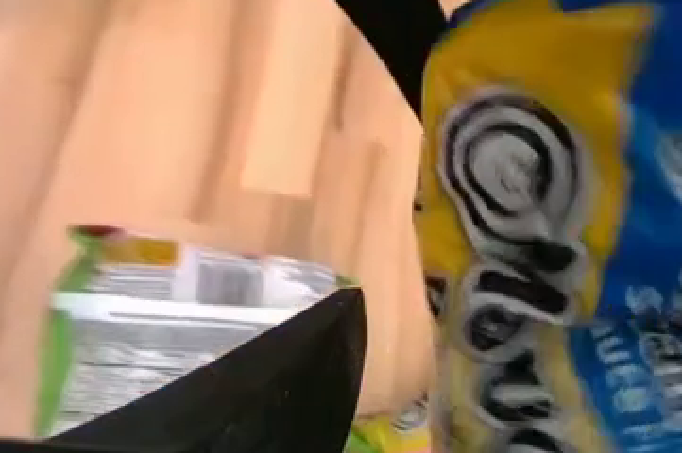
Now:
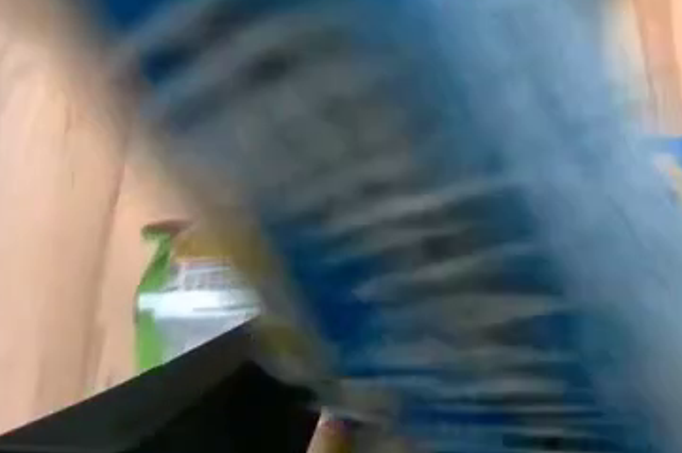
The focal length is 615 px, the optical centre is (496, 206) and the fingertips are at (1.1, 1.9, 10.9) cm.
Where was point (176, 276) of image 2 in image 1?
[98, 280]
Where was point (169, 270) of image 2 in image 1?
[91, 274]
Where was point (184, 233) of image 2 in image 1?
[114, 238]
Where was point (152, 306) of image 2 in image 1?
[67, 306]
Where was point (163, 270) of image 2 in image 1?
[85, 273]
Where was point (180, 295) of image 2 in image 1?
[99, 298]
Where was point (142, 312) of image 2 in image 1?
[56, 310]
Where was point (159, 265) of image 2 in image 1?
[81, 267]
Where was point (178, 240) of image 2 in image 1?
[107, 245]
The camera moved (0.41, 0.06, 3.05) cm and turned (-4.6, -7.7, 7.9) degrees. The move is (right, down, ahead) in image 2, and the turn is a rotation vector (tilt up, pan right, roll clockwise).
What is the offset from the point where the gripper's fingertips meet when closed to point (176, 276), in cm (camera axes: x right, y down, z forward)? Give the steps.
In image 1: (98, 280)
Lens distortion: small
With the camera's turn undone = (98, 280) rotated by (4.6, 7.7, -7.9) degrees = (218, 271)
Parallax in x = 218 - 176 = 42 px
Pixels from centre = 218 - 496 = -278 px
Depth = (focal length * move right - pixels from centre * move ahead) / parallax = (615 * 0.41 - (-278) * 3.05) / 42 = (252.15 - (-847.9)) / 42 = 1100.05 / 42 = 26.2 cm
Right of the camera = (x - centre x) * depth / focal length = (176 - 496) * 26.2 / 615 = -13.6 cm
Down from the camera = (y - centre y) * depth / focal length = (276 - 206) * 26.2 / 615 = 3.0 cm
From the fingertips = (right, down, depth) - fingertips = (-13.6, 3.0, 26.2) - (1.1, 1.9, 10.9) = (-14.7, 1.1, 15.3) cm
If I closed now, would that point be between the fingertips? no
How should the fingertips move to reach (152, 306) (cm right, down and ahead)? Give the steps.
In image 1: (67, 306)
Lens distortion: small
With the camera's turn undone = (67, 306) rotated by (4.6, 7.7, -7.9) degrees = (197, 298)
Parallax in x = 197 - 152 = 45 px
Pixels from centre = 197 - 496 = -299 px
Depth = (focal length * move right - pixels from centre * move ahead) / parallax = (615 * 0.41 - (-299) * 3.05) / 45 = (252.15 - (-911.95)) / 45 = 1164.1 / 45 = 25.9 cm
Right of the camera ~ -14.7 cm
Down from the camera ~ 4.2 cm
From the fingertips = (right, down, depth) - fingertips = (-14.7, 4.2, 25.9) - (1.1, 1.9, 10.9) = (-15.8, 2.3, 15.0) cm
If I closed now, would that point be between the fingertips? no
